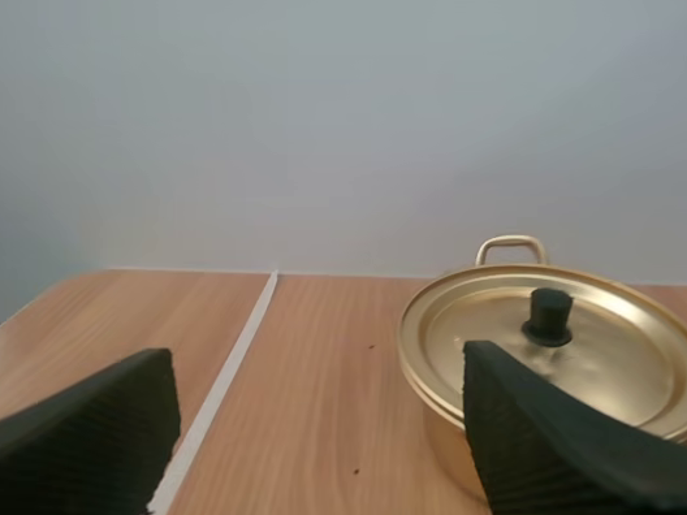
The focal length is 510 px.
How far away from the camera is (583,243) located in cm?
46.6

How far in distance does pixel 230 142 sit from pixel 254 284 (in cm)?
13.8

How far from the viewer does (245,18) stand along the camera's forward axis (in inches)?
16.47

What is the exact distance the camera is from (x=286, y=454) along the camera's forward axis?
0.310 m

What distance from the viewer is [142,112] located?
468 mm

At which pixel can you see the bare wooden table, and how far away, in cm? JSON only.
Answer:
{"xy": [306, 468], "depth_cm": 30.0}

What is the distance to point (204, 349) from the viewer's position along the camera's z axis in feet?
1.352

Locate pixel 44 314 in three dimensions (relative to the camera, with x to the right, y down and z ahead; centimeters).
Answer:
(-26.7, 5.1, 47.1)

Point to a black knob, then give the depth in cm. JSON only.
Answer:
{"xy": [551, 317], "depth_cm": 26.6}

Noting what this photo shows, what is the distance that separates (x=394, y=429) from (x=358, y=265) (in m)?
0.212

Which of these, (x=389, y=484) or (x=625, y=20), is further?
(x=625, y=20)

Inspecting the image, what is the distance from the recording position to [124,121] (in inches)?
18.66

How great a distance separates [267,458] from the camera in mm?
308

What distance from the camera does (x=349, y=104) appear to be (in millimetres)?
440

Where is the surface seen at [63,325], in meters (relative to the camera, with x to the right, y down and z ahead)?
(-0.241, 0.059, 0.452)

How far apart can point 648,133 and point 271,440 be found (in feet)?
1.277

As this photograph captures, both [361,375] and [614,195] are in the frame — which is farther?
[614,195]

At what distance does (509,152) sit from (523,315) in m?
0.192

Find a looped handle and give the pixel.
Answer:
[511, 249]
